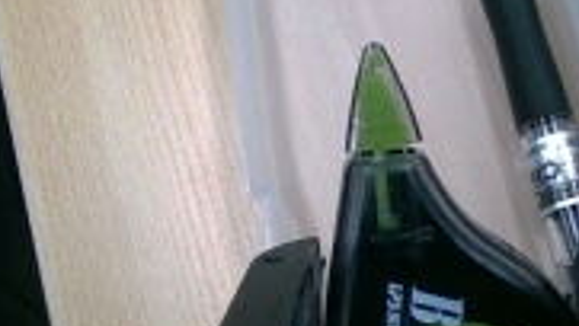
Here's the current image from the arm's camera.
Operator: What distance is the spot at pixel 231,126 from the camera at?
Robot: Approximately 16.5 cm.
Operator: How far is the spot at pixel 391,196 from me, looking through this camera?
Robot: Estimated at 9.2 cm.
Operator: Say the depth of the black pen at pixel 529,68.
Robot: 14.3 cm or so.
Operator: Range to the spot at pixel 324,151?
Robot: The camera is 15.7 cm from the spot at pixel 324,151.
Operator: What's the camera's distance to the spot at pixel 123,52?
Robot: It's roughly 17.9 cm from the lens.
